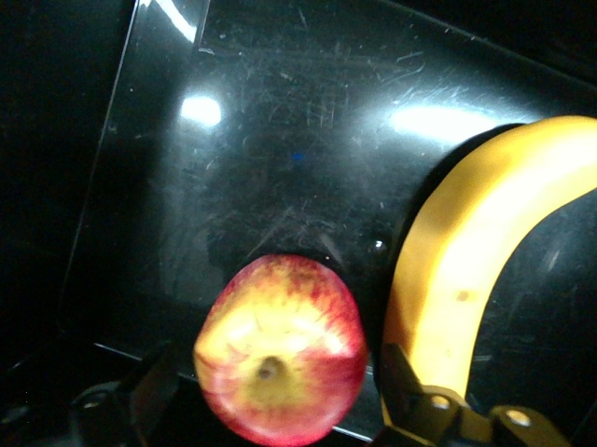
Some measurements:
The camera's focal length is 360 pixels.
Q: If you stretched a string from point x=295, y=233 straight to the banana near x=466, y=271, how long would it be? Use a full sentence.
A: The direct distance between point x=295, y=233 and the banana near x=466, y=271 works out to 0.082 m.
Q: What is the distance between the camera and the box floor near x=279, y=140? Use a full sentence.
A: From the lens, the box floor near x=279, y=140 is about 0.177 m away.
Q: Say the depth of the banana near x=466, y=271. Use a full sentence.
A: Measured from the camera, the banana near x=466, y=271 is 0.145 m away.
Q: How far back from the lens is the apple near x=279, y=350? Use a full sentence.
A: The apple near x=279, y=350 sits 0.131 m from the camera.
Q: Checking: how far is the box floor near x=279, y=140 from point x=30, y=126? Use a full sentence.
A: The estimated distance from point x=30, y=126 to the box floor near x=279, y=140 is 0.101 m.
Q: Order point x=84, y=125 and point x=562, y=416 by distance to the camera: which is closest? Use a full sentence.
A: The nearer to the camera, of point x=84, y=125 and point x=562, y=416, is point x=84, y=125.
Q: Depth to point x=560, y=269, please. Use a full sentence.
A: Seen from the camera, point x=560, y=269 lies at a depth of 0.186 m.
